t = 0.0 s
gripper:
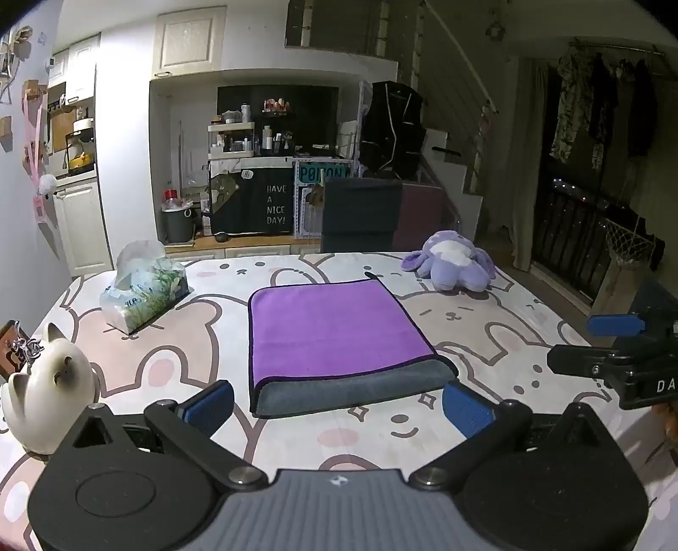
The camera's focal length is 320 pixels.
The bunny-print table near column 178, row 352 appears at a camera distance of 0.466 metres.
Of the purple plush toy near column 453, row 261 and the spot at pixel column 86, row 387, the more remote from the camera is the purple plush toy near column 453, row 261.
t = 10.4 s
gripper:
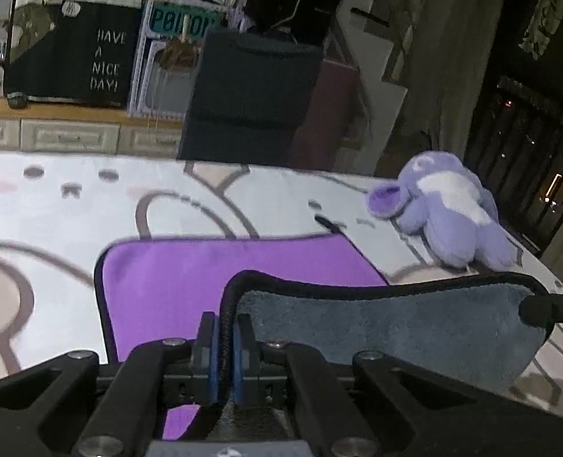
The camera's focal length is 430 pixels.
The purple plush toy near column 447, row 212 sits 0.541 metres from the camera.
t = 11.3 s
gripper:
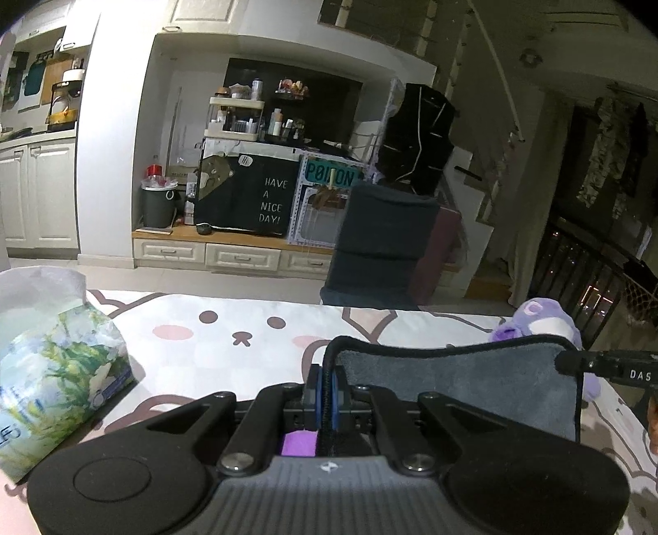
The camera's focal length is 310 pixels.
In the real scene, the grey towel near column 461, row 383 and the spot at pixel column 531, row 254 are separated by 2.986 metres, point to point.
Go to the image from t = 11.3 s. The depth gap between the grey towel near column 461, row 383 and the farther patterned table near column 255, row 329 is 0.167 metres.
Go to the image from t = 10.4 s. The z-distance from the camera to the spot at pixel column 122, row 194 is 0.441 metres.
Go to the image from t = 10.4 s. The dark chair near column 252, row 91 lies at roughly 1.179 metres from the camera.
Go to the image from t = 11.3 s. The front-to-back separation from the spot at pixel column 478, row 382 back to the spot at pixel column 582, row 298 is 1.847 metres.
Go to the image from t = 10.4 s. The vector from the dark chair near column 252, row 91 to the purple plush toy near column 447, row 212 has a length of 0.795 metres.
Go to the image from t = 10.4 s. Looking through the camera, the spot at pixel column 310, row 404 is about 0.075 metres away.
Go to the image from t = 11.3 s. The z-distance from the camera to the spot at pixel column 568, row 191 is 2.085 metres.
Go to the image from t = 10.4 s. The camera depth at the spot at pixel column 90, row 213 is 0.397 metres.
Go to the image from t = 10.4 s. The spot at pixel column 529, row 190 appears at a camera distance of 2.614 metres.
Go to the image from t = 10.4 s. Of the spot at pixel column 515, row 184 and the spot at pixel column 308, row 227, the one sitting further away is the spot at pixel column 515, row 184.
